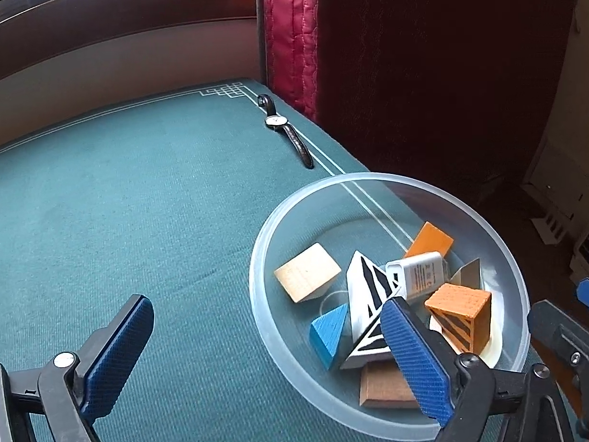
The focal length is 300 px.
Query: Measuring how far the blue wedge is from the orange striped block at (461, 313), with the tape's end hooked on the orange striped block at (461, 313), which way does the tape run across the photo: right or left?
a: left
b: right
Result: a
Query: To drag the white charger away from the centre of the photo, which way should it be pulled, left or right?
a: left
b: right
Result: b
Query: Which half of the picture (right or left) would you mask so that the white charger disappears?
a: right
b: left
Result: a
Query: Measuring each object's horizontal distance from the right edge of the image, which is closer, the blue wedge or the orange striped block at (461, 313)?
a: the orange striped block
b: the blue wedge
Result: a
